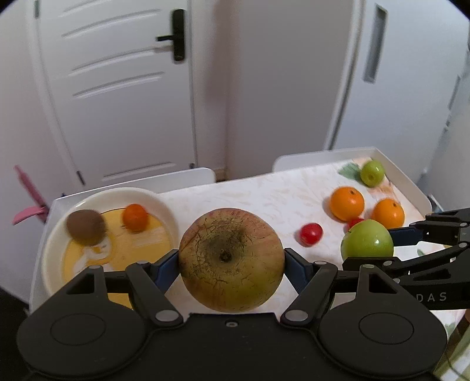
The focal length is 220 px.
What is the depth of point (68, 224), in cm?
24.1
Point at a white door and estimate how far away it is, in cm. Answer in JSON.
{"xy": [117, 88], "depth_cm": 88.3}
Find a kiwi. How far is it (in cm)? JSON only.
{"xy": [86, 226], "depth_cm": 24.2}
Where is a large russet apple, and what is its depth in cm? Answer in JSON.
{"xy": [231, 259], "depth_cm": 12.0}
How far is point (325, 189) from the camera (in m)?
0.367
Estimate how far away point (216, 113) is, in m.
1.170
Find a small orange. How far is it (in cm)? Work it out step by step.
Pixel: (134, 217)
Edges: (135, 203), (135, 233)
Apparent size = 233 - 203 = 30 px
Actual size ≈ 3.9 cm
Distance = focal length × actual size / apparent size = 220 × 3.9 / 30 = 28.6 cm
